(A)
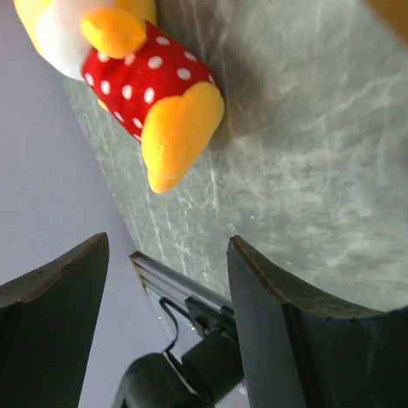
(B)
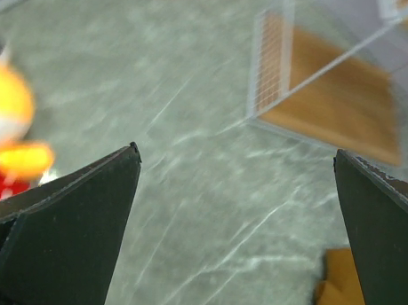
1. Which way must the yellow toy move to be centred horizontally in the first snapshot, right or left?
Right
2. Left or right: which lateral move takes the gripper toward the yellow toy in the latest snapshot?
Left
